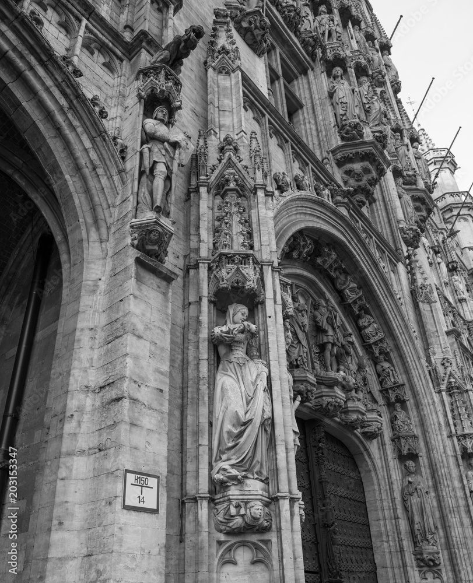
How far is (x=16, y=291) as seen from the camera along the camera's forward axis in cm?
753

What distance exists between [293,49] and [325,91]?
1.44 m

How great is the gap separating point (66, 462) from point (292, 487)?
213 centimetres

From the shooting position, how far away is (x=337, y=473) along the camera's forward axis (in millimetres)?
9492

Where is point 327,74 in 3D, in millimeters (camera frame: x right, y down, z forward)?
(2553, -6079, 14992)

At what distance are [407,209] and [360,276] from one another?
20.5 ft

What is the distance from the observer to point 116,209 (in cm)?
582

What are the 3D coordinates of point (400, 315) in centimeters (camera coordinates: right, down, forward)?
(363, 52, 1182)

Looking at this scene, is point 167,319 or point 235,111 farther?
point 235,111

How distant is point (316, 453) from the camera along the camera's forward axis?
9039 mm

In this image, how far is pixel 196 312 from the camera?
596 centimetres

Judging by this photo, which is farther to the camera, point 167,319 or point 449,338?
point 449,338

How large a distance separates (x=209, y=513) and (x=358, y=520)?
560 centimetres

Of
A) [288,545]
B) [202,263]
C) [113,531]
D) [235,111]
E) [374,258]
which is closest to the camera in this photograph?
[113,531]

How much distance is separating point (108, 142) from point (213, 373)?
2.81m

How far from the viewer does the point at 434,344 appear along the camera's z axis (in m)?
13.0

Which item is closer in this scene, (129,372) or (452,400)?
(129,372)

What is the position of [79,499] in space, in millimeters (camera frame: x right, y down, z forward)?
(-1303, 1731, 4438)

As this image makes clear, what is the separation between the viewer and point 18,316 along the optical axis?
7.25 m

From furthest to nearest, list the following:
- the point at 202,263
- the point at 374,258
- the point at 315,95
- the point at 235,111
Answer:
1. the point at 315,95
2. the point at 374,258
3. the point at 235,111
4. the point at 202,263

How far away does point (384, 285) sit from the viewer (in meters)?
11.8

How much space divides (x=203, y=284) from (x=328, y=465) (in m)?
4.91

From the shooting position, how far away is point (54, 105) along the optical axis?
5660mm
